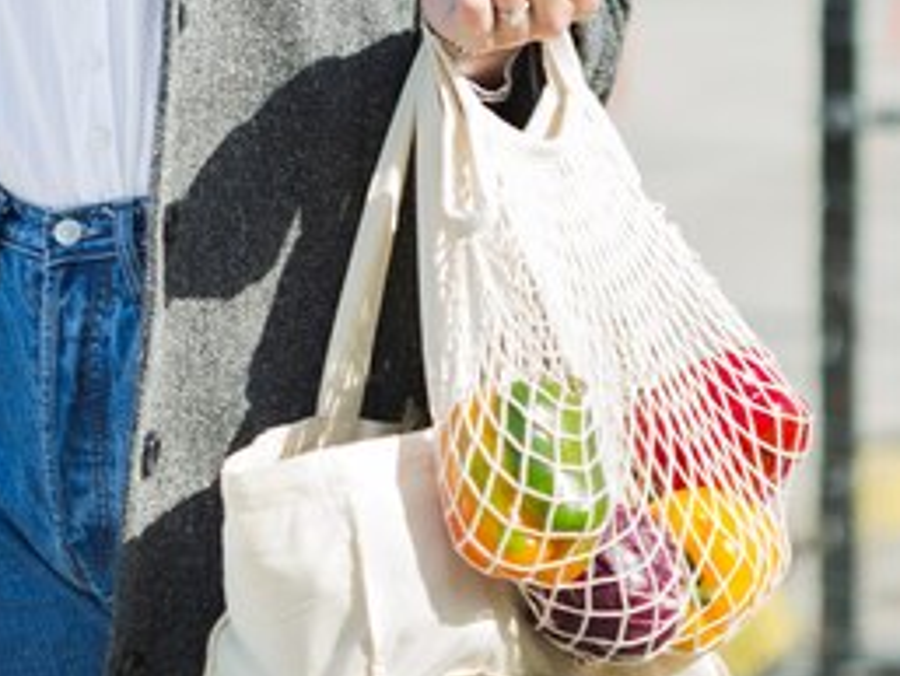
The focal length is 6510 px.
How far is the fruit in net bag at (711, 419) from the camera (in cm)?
422.6
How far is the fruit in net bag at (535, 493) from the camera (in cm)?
404.3
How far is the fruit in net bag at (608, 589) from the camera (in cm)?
409.4
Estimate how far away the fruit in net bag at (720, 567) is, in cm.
417.5
